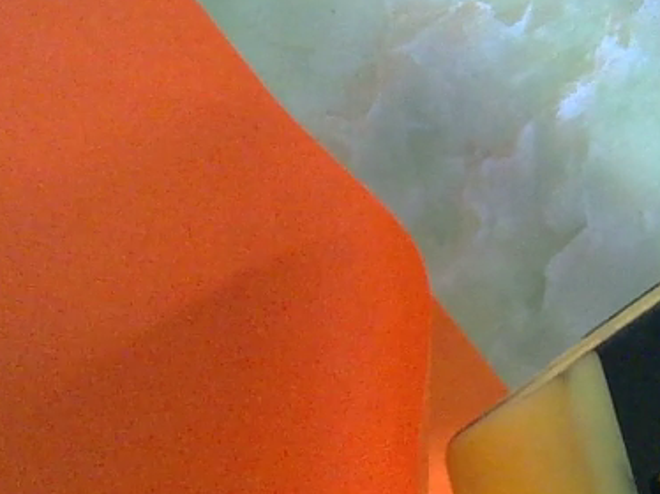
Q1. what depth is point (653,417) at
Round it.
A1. Around 0.08 meters

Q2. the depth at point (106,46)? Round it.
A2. Around 0.13 meters

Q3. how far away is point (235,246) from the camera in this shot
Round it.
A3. Around 0.13 meters

